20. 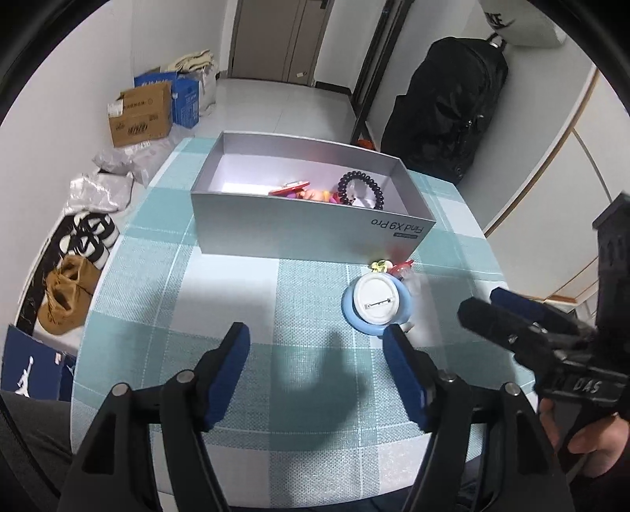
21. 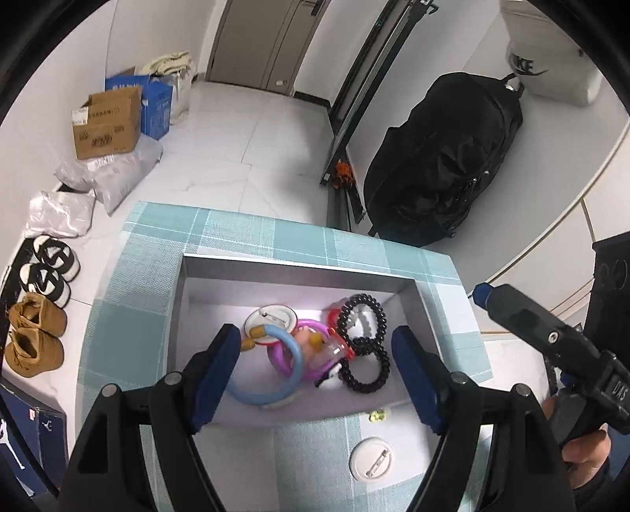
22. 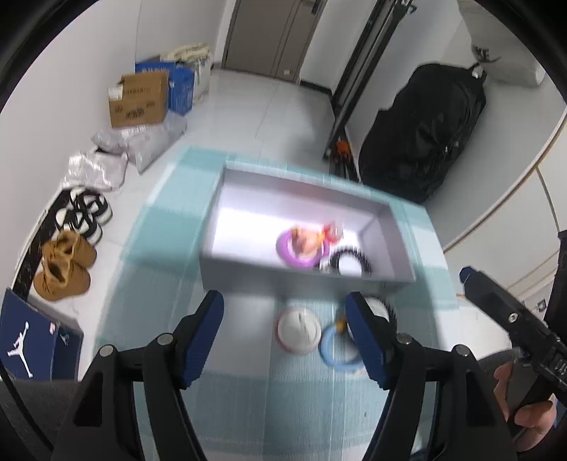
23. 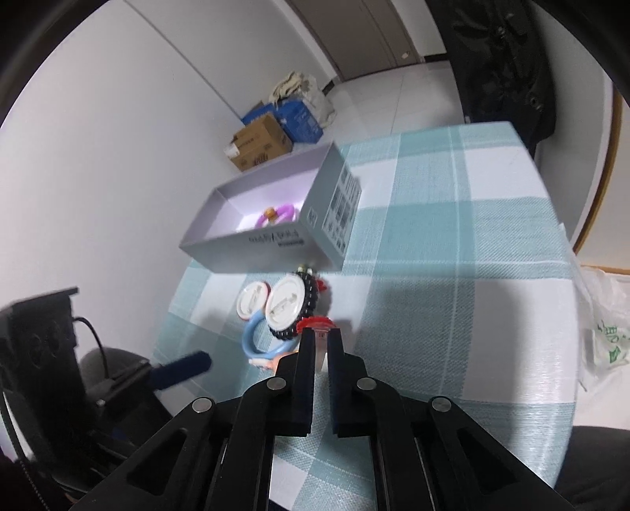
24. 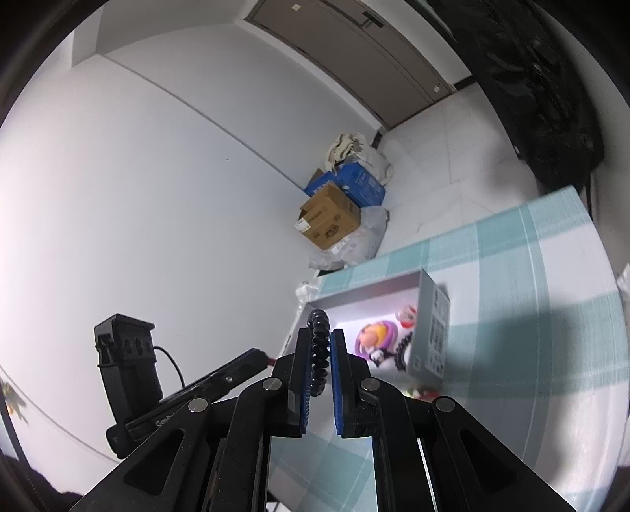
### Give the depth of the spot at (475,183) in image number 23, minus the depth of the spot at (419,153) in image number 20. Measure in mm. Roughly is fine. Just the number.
-307

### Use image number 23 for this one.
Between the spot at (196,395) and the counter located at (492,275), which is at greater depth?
spot at (196,395)

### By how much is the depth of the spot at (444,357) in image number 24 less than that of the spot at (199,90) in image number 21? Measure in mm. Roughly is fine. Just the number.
1213

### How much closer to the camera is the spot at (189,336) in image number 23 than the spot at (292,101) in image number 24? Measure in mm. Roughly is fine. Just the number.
1276

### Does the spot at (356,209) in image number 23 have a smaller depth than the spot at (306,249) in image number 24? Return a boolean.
True

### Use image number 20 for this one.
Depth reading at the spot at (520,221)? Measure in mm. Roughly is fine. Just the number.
394

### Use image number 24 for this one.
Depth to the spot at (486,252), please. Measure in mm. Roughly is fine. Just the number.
218

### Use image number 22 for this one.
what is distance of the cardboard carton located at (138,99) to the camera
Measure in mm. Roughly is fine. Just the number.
614

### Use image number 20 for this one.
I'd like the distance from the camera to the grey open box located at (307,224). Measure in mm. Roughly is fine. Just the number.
167

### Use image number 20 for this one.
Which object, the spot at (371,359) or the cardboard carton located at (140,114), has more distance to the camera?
cardboard carton located at (140,114)

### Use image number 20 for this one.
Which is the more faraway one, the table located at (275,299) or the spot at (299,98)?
spot at (299,98)

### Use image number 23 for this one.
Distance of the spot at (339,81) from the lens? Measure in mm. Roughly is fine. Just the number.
1899

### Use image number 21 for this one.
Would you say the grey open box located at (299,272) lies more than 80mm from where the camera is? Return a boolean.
True

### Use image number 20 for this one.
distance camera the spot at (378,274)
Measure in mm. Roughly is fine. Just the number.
191

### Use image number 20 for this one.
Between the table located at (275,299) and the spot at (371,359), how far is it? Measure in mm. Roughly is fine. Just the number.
83

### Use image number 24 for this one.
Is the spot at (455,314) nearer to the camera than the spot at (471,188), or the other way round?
spot at (455,314)

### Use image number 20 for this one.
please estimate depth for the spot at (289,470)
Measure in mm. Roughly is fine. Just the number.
108

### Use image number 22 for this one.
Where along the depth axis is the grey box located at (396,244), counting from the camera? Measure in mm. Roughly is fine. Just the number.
203

